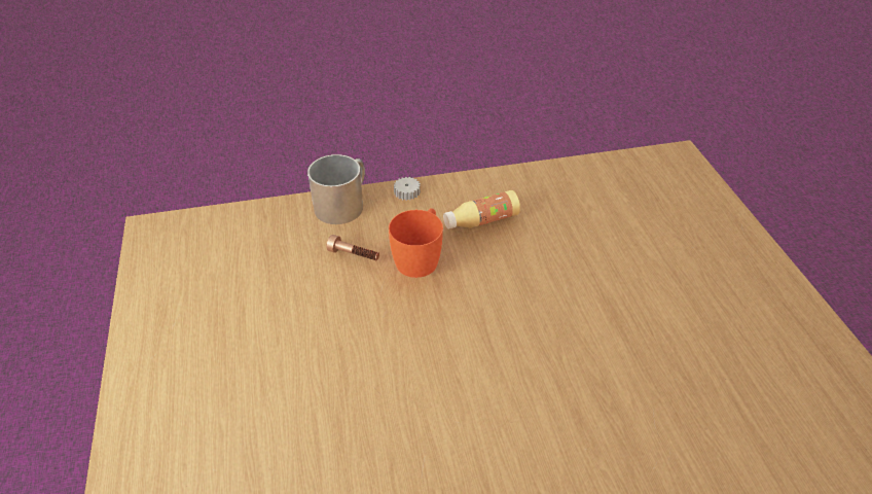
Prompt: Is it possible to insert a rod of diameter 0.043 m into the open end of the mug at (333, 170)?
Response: Yes

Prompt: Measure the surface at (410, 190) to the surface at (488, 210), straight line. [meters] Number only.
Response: 0.167

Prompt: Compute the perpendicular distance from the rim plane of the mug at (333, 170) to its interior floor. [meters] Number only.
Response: 0.083

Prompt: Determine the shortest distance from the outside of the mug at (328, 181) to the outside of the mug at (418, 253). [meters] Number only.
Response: 0.117

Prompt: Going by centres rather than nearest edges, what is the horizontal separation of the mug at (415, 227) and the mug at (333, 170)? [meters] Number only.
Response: 0.210

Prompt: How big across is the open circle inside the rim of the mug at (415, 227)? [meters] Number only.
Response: 0.088

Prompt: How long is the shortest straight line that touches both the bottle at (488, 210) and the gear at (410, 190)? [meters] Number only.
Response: 0.095

